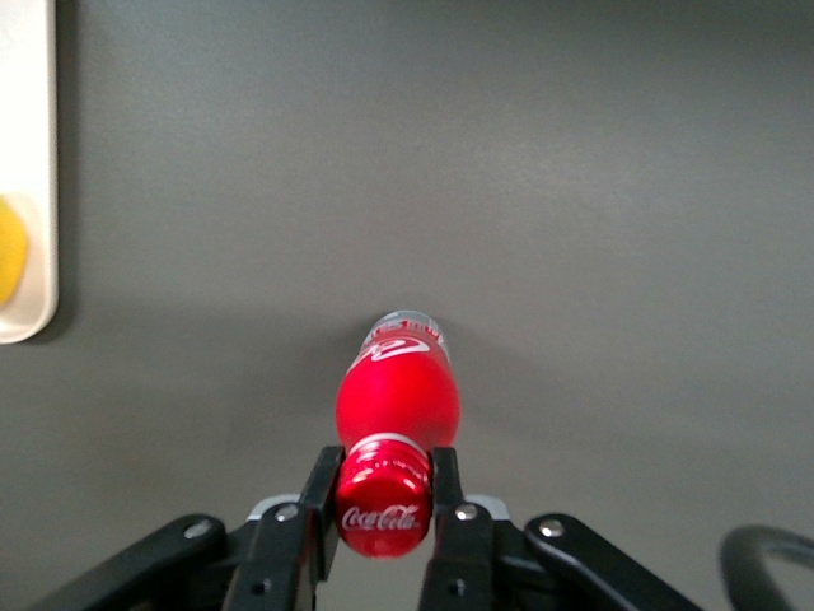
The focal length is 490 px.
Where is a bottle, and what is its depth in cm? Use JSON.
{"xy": [397, 397], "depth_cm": 17.1}
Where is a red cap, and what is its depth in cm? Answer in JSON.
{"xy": [383, 490], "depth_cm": 12.5}
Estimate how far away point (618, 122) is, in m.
0.303
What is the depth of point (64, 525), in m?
0.340
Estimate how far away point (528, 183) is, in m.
0.308
